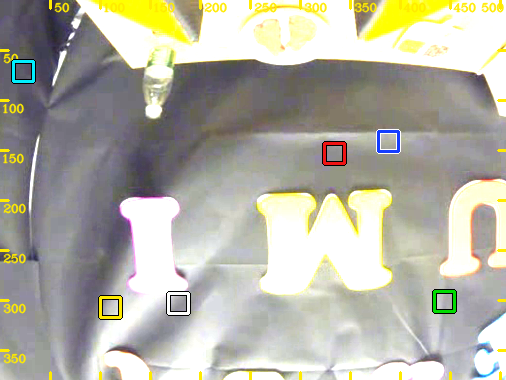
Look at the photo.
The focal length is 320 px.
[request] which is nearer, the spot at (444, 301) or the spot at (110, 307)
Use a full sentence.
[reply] Between the spot at (444, 301) and the spot at (110, 307), the one that comes first in depth is the spot at (444, 301).
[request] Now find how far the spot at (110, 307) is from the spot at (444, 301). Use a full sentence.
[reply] The Euclidean distance from the spot at (444, 301) to the spot at (110, 307) measures 101.0 cm.
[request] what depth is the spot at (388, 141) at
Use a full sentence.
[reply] The distance between the camera and the spot at (388, 141) comes out to 77.6 cm.
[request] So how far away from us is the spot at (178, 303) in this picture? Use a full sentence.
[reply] The z-distance from the camera to the spot at (178, 303) is 86.5 cm.
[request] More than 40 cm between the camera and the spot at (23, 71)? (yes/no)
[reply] yes
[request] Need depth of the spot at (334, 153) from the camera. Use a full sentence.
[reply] The depth of the spot at (334, 153) is 79.7 cm.
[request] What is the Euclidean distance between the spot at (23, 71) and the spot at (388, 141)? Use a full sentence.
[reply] The spot at (388, 141) lies at a distance from the spot at (23, 71) of about 114.9 cm.
